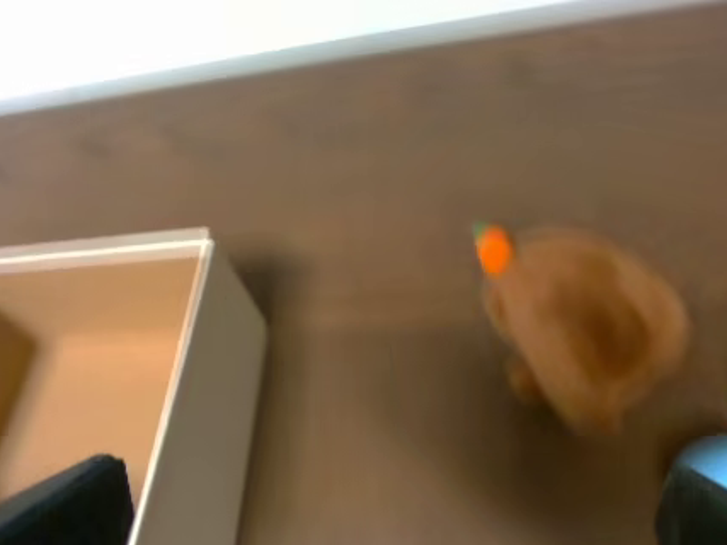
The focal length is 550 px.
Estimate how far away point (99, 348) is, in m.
0.398
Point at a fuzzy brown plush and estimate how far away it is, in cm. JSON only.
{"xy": [588, 317], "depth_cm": 27.5}
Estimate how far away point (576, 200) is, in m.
0.407
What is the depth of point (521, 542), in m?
0.289
